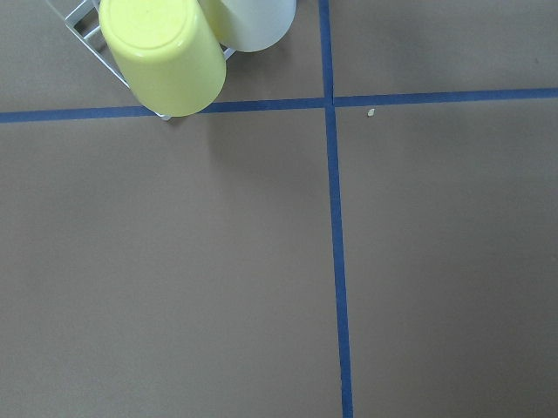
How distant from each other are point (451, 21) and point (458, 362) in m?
0.328

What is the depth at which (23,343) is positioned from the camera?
374 mm

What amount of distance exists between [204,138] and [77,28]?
16.2 centimetres

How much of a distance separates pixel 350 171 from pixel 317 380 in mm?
198

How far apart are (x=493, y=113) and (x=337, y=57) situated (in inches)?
6.29

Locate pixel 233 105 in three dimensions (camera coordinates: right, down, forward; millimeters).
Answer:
(-44, -101, 387)

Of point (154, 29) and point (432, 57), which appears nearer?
point (154, 29)

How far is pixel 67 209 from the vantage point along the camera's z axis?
1.247ft

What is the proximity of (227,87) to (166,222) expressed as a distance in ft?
0.461

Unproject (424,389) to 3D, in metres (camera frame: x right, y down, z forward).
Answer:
(0.135, 0.167, 0.378)

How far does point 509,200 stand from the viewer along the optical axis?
0.387 metres

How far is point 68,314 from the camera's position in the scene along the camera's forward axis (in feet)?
1.234

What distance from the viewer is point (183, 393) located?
0.375 meters

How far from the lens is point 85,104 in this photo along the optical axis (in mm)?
384

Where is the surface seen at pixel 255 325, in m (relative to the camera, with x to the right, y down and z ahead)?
(-0.022, 0.106, 0.378)

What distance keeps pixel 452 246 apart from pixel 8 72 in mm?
454

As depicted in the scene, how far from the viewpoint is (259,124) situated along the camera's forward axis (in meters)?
0.387

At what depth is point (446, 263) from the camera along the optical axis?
383mm

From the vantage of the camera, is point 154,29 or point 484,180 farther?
point 484,180

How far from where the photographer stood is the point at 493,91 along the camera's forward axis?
39.1 centimetres
